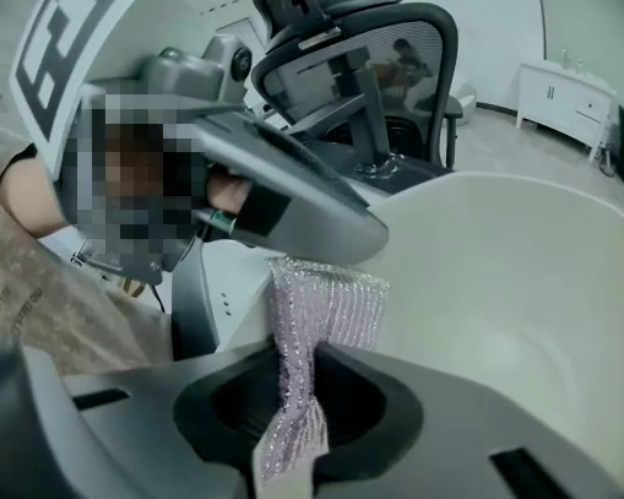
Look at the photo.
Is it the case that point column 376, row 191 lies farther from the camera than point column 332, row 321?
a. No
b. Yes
b
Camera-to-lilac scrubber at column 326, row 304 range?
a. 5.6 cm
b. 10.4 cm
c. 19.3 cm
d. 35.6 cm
b
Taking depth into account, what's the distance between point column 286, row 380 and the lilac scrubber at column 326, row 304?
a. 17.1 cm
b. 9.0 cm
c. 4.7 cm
c
